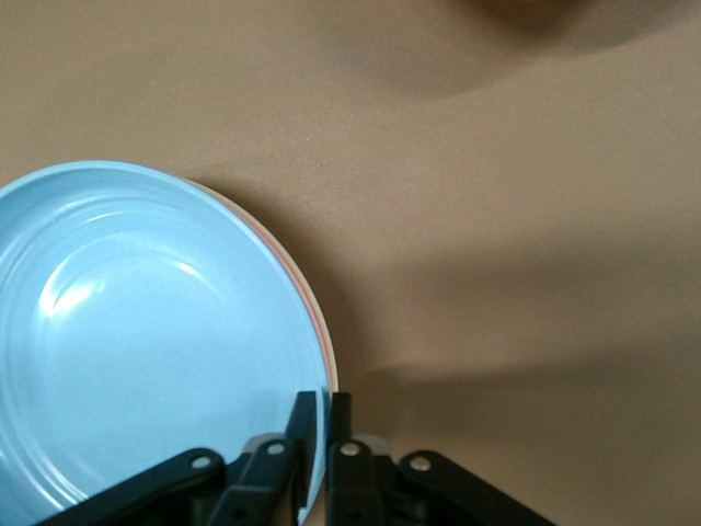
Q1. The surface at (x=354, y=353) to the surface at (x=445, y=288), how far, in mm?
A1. 54 millimetres

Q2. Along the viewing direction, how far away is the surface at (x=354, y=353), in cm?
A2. 20.7 centimetres

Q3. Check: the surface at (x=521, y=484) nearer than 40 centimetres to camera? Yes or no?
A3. Yes

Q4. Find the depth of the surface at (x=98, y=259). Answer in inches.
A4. 7.1 inches

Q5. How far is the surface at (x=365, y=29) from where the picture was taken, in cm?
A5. 19.6 centimetres

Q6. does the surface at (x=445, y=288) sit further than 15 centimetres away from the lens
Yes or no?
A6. Yes

